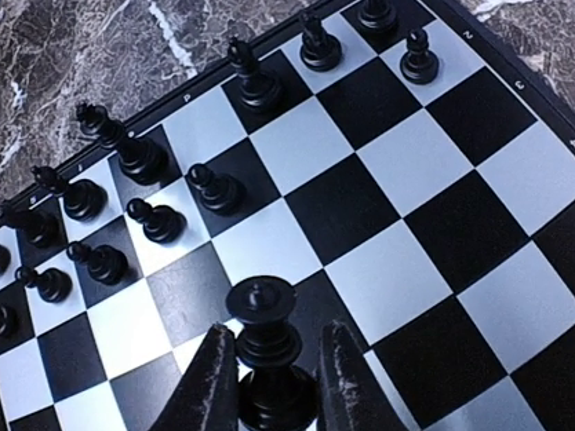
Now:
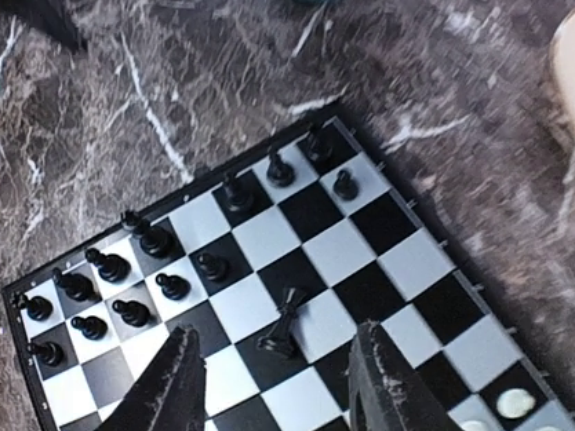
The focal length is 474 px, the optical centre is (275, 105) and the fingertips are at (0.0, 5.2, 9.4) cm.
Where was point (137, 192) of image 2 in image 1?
[130, 101]
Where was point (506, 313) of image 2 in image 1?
out of view
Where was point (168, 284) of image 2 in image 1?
[151, 218]
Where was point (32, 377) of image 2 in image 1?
out of view
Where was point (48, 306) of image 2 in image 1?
[6, 256]
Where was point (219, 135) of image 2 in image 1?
[240, 20]
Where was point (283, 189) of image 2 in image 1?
[325, 73]
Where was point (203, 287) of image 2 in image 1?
[203, 222]
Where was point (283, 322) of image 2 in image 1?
[325, 277]
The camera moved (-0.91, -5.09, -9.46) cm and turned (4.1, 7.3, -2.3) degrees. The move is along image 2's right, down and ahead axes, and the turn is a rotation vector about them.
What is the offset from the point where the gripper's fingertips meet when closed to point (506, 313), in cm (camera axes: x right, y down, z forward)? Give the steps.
In image 1: out of view, so can't triangulate
Depth ≈ 22.1 cm
Right of the camera ≈ 12.7 cm
Down from the camera ≈ 11.4 cm
From the fingertips = (right, down, depth) − fingertips = (12.7, 11.4, 22.1) − (0.0, 5.2, 9.4) = (12.7, 6.2, 12.7) cm
Between the fingers? no
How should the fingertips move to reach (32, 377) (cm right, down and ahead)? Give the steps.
In image 1: out of view, so can't triangulate
Depth ≈ 24.0 cm
Right of the camera ≈ -15.5 cm
Down from the camera ≈ 17.4 cm
From the fingertips = (right, down, depth) − fingertips = (-15.5, 17.4, 24.0) − (0.0, 5.2, 9.4) = (-15.5, 12.2, 14.6) cm
Between the fingers? no
